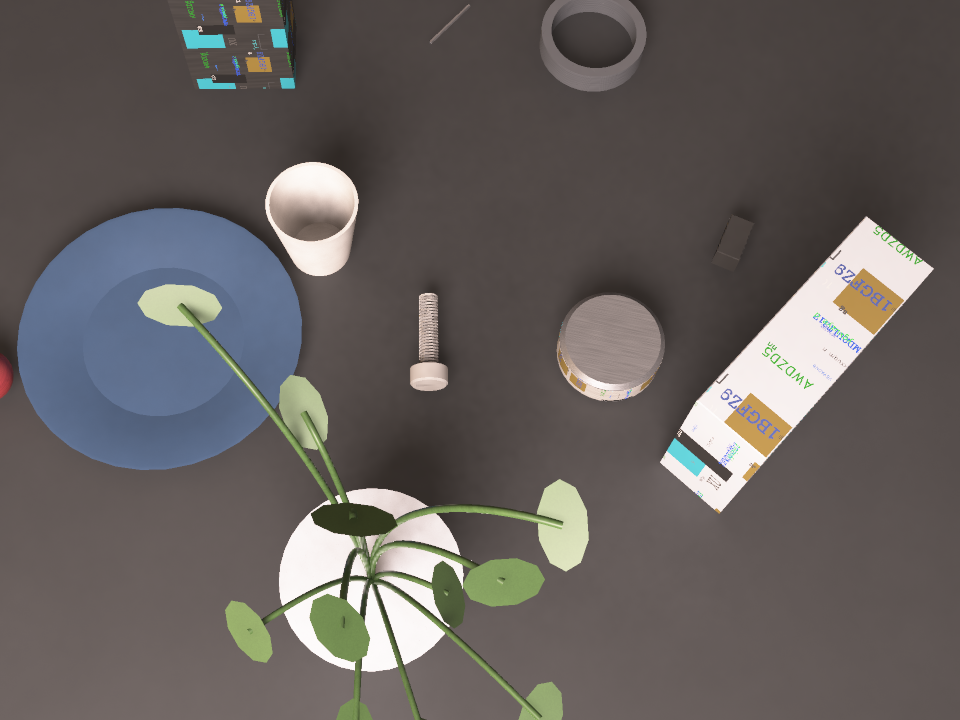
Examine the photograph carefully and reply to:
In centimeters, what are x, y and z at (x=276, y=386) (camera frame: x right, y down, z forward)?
(-16.2, 2.1, 103.6)

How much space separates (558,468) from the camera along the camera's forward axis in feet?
3.403

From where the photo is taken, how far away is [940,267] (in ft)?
3.648

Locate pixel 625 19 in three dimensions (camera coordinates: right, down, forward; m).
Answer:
(0.132, -0.308, 1.176)

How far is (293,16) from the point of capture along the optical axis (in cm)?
114.8

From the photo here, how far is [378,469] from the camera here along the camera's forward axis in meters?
1.032

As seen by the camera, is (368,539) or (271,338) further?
(271,338)

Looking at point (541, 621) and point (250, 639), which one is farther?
point (541, 621)

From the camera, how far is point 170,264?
1082mm

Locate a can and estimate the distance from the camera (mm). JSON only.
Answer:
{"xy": [610, 346], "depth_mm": 1038}

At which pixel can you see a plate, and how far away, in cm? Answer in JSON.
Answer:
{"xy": [147, 366], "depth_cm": 105.1}

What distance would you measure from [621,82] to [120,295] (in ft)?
1.555

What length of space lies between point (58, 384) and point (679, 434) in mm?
490

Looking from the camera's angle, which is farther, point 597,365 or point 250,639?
point 597,365

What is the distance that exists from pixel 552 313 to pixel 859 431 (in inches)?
10.54

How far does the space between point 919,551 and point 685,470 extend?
0.648ft

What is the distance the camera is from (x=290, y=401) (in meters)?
0.720

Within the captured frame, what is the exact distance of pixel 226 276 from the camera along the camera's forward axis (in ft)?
3.536

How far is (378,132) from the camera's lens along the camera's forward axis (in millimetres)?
1139
